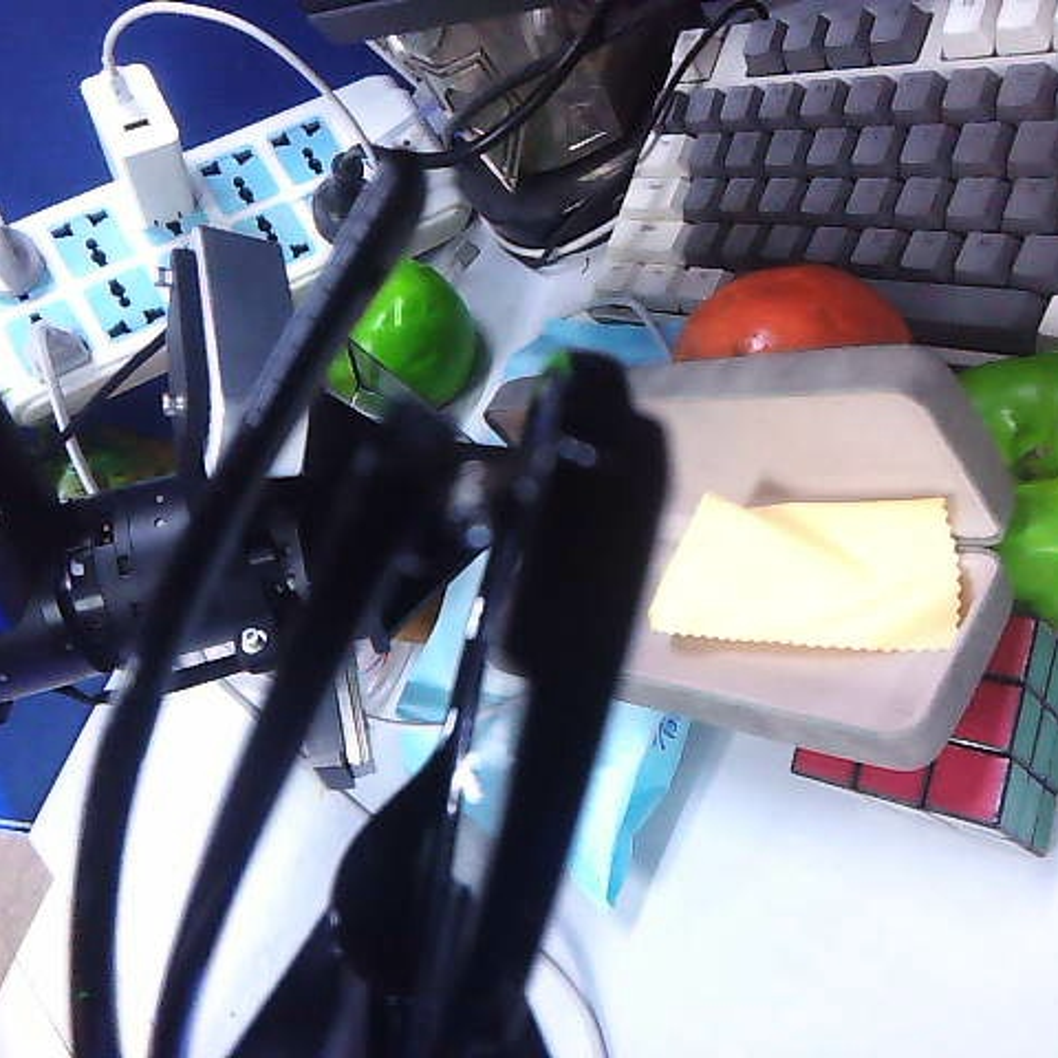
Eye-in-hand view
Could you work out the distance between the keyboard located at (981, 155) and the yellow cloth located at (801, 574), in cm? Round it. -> 16
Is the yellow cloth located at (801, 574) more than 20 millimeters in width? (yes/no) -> Yes
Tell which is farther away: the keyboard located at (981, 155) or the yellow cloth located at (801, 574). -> keyboard
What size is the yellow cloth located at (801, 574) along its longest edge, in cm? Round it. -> 8
